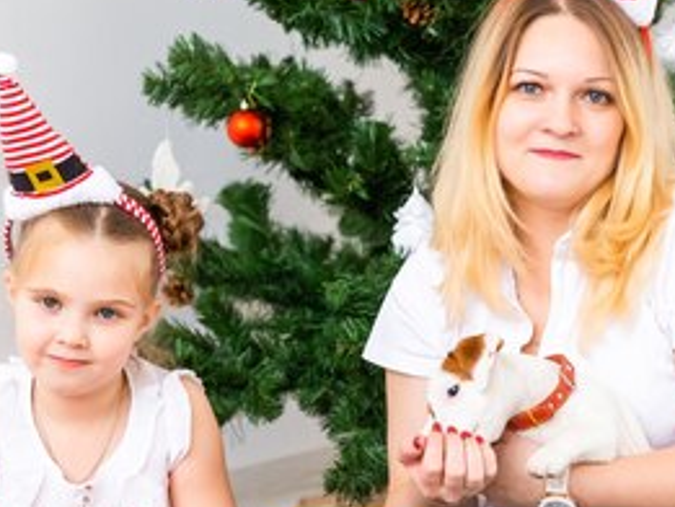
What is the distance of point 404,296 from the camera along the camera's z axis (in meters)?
1.88

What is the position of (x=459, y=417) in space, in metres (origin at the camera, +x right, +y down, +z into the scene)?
(0.10, 0.13, 1.63)

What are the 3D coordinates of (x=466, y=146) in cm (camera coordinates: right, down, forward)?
(12, -10, 185)

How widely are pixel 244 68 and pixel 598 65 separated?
71 cm

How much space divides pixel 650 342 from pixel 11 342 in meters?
1.18

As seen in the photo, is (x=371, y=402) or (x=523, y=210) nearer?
(x=523, y=210)

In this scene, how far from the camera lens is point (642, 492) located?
167 centimetres

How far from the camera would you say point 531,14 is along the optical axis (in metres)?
1.83

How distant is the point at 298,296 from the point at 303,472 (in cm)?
63

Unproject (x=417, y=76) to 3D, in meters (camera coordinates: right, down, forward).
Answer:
(0.09, -0.21, 2.45)

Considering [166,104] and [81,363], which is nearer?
[81,363]

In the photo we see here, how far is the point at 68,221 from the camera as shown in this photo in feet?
5.87

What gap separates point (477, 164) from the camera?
1845 millimetres

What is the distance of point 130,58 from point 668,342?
1.27 metres

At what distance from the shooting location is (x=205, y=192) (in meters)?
2.96

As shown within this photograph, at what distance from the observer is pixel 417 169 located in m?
2.42

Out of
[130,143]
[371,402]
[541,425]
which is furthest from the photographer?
[130,143]

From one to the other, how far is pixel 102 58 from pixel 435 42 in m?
0.57

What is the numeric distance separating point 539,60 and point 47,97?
1.11 meters

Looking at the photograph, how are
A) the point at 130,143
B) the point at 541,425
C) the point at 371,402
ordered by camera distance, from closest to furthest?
the point at 541,425 → the point at 371,402 → the point at 130,143

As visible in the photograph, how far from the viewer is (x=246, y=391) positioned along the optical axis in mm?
2467

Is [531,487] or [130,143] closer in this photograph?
[531,487]

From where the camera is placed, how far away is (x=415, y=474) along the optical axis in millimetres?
1677
